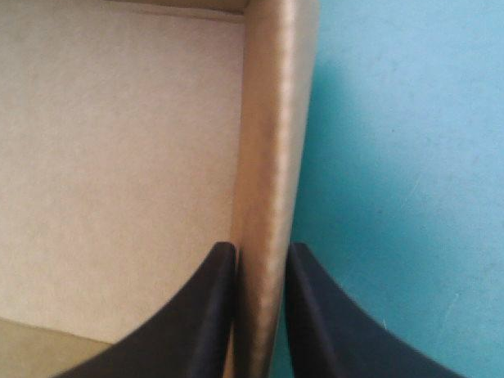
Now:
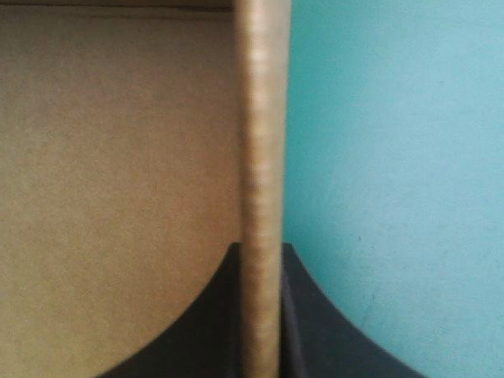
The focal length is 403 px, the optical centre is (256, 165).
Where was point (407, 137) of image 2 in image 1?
out of view
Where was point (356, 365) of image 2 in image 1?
on the gripper
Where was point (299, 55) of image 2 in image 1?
out of view
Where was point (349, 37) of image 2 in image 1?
out of view
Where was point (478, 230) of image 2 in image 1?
[343, 19]
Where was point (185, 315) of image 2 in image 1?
on the gripper
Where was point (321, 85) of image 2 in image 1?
out of view
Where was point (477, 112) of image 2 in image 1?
out of view
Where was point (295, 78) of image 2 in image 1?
out of view
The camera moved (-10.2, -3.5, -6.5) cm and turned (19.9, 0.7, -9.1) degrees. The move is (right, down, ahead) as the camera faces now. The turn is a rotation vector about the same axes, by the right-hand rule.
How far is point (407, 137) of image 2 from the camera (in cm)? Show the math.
Match in image 1: out of view, so can't triangulate
Depth ≈ 30.0 cm
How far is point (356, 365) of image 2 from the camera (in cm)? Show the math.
Match in image 1: it moves with the camera, so can't triangulate
Depth ≈ 6.3 cm
